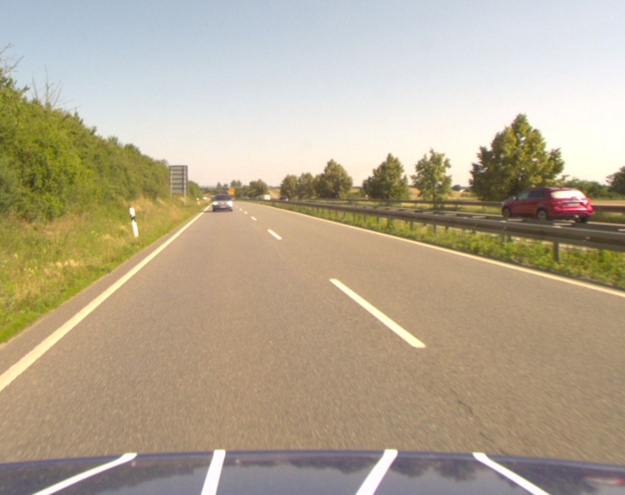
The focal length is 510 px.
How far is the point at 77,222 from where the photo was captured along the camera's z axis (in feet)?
61.8

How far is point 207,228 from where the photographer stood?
2311 centimetres

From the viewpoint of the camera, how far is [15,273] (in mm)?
10094

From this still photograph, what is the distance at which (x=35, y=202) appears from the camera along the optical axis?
15.1m

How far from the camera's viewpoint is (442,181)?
5535 centimetres

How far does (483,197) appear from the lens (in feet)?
139

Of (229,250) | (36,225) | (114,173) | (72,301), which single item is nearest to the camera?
(72,301)

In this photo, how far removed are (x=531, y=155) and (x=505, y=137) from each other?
2712 millimetres

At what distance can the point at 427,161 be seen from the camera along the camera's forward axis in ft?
179

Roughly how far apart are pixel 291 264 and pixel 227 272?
5.42 feet

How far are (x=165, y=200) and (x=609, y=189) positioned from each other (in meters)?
40.2

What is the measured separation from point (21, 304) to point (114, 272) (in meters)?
3.55

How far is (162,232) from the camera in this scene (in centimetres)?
1925

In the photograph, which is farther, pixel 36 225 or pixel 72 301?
pixel 36 225

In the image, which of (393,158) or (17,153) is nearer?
(17,153)

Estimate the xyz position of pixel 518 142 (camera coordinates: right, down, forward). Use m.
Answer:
(14.75, -8.03, 40.83)

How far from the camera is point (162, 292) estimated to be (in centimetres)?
847

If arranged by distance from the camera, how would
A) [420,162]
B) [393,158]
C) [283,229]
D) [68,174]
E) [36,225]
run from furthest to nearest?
[393,158] → [420,162] → [283,229] → [68,174] → [36,225]

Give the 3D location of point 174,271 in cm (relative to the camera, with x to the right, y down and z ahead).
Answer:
(-305, 53, 1063)

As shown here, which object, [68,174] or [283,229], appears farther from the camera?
[283,229]

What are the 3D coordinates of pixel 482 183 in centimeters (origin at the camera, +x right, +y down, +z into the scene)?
(1257, -513, 4208)

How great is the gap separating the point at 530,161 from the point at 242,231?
2894cm

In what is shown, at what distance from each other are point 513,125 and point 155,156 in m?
33.7
